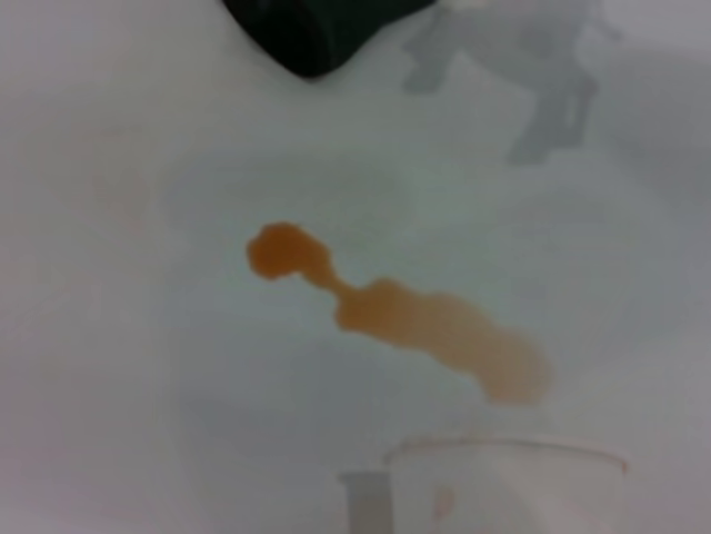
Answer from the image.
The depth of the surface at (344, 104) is 33.4 cm.
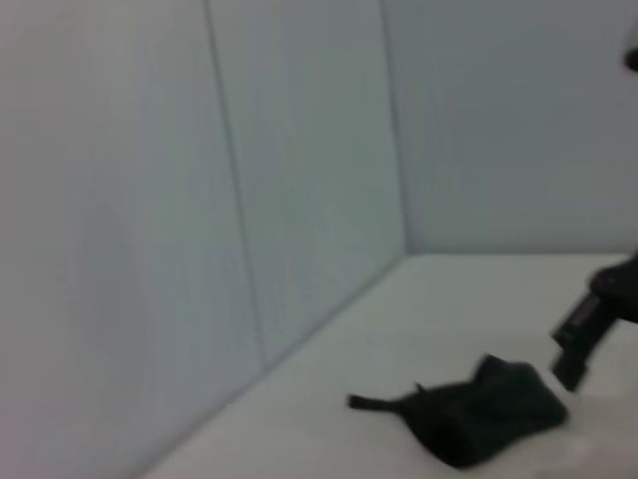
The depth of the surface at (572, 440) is 56.8 cm.
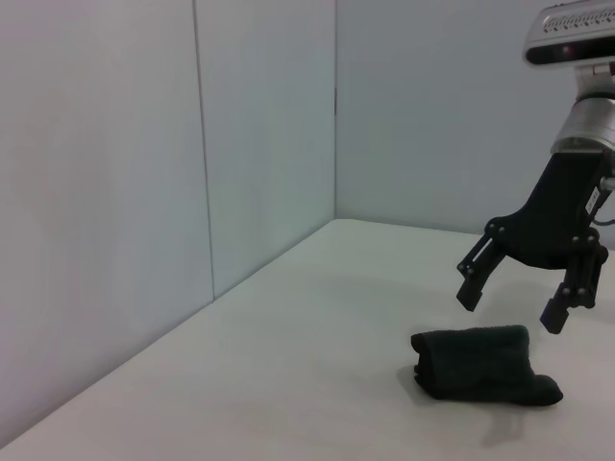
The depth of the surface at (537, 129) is 86.8 cm.
